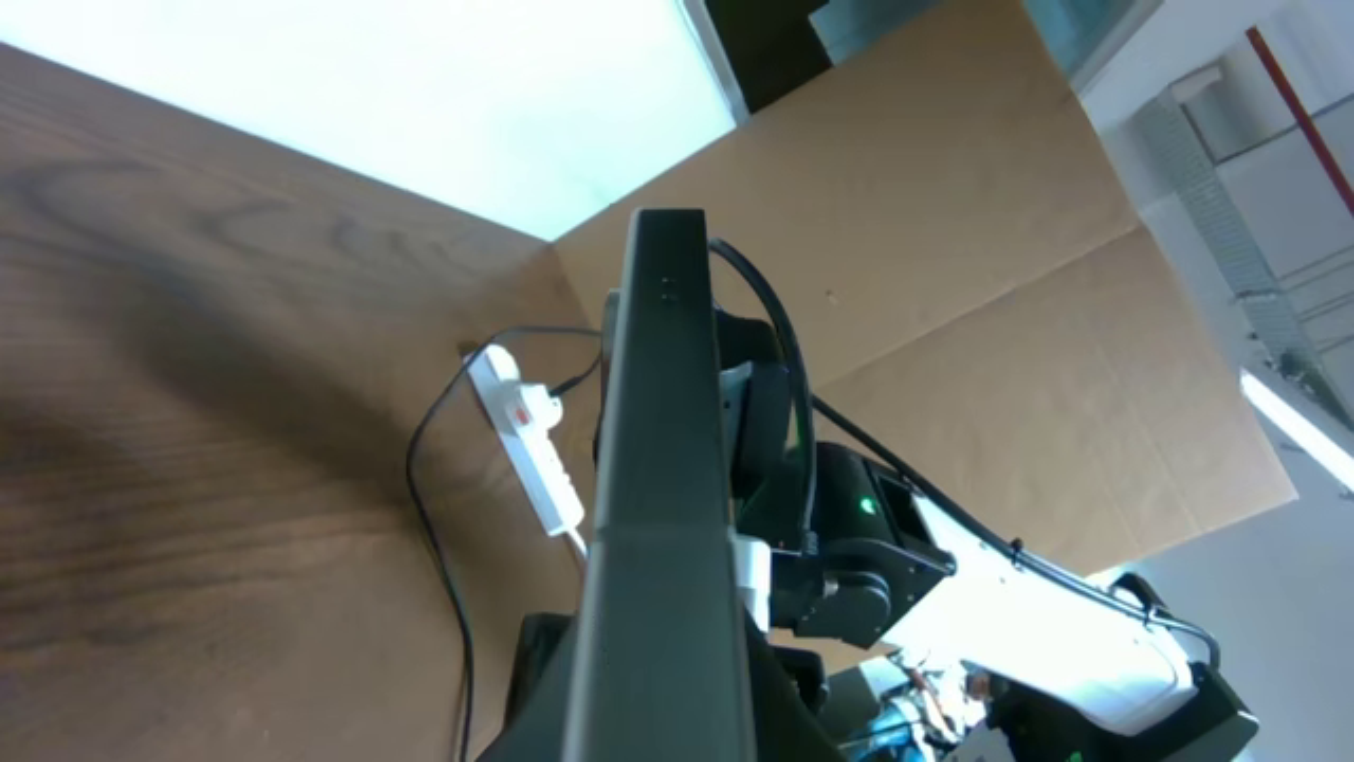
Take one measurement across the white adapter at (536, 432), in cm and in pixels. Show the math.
Real size ≈ 20.5 cm
Edges: (494, 346), (579, 521)
Size in pixels = √((579 − 494)² + (521 − 346)²) = 195 px
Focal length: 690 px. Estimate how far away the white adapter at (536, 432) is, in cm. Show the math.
Depth = focal length × real size / size in pixels = 690 × 20.5 / 195 = 72.5 cm
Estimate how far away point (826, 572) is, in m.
0.270
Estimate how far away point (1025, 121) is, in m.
0.968
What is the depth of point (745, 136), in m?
1.057
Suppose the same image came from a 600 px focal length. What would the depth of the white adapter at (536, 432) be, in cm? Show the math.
Depth = focal length × real size / size in pixels = 600 × 20.5 / 195 = 63.1 cm
